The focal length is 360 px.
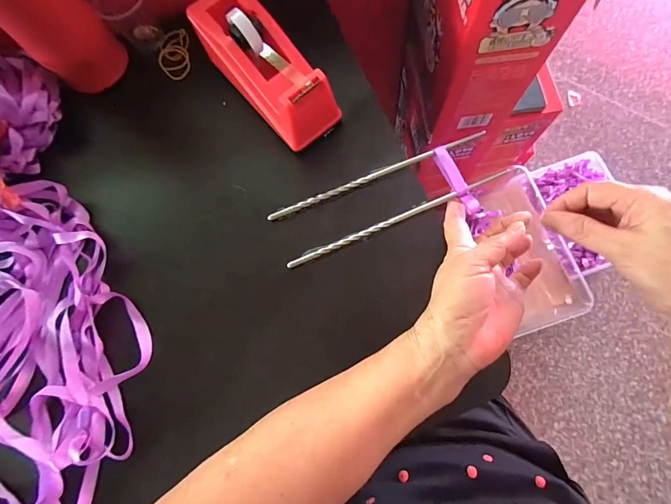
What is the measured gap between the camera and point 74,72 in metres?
0.356

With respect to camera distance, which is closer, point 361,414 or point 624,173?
point 361,414

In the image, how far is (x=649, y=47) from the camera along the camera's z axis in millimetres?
1256

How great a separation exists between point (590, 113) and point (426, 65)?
3.420 ft

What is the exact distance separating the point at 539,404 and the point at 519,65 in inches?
36.89

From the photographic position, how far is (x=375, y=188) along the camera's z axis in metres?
0.345

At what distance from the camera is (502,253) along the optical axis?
0.859 feet

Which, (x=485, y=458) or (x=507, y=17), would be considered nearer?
(x=507, y=17)

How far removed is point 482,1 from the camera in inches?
11.98

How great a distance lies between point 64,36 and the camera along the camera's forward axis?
1.089ft

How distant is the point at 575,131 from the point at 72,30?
135.5cm

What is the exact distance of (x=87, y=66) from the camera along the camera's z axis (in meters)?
0.360

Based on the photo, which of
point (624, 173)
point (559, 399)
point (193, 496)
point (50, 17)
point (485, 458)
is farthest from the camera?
point (624, 173)

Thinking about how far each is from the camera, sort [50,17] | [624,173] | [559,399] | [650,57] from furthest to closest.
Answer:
[650,57], [624,173], [559,399], [50,17]

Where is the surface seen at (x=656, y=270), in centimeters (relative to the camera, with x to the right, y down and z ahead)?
(21.7, 1.2, 23.4)

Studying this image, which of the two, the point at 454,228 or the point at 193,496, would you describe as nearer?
the point at 193,496

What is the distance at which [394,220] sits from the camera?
0.331 meters

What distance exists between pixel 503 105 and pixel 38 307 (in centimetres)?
56.1

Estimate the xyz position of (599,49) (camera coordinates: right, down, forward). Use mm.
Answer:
(979, -747, 1263)

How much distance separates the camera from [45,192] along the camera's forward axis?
35.6 centimetres

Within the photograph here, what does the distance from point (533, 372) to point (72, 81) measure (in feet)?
3.793

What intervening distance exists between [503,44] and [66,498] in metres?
0.561

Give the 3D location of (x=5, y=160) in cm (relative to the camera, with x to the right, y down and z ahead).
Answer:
(-32.0, -9.0, 36.3)
